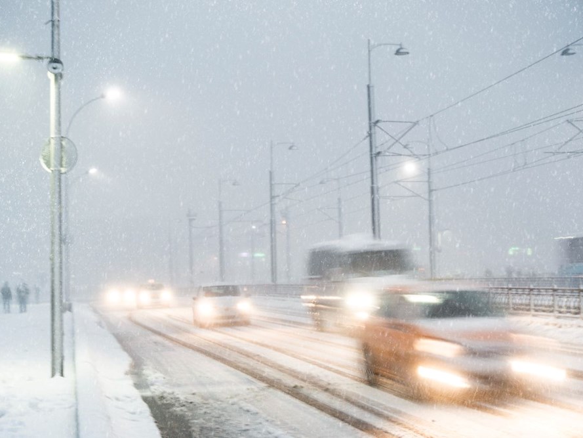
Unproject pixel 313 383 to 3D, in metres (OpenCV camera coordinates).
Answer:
(0.35, 2.57, 10.09)

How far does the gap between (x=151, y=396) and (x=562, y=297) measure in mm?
16211

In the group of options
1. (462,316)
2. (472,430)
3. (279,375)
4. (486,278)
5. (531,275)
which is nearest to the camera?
(472,430)

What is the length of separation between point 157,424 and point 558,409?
490 cm

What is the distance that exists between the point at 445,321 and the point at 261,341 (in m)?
9.01

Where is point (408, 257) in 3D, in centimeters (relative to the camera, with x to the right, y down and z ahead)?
(372, 121, 2044)

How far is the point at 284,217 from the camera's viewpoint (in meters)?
60.6

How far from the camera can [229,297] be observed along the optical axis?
22482 millimetres

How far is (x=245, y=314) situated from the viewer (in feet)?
73.3

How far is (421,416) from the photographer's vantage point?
7.70 meters

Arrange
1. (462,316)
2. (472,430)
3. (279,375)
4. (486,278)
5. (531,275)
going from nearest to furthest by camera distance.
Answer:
(472,430), (462,316), (279,375), (486,278), (531,275)

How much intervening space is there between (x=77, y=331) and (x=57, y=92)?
11.2m

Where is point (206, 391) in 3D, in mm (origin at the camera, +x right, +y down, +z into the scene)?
(-1263, 2574, 9582)

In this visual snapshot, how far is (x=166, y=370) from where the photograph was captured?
468 inches

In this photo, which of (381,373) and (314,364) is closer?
(381,373)

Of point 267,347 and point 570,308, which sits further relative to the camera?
point 570,308

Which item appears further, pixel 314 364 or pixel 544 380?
pixel 314 364

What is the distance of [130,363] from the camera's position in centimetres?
1295

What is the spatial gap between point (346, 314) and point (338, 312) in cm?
55

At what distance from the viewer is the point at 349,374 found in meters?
10.9

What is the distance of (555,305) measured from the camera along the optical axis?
21.8 meters

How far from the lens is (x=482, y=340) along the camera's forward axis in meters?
8.06

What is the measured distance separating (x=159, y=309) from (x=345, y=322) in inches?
872
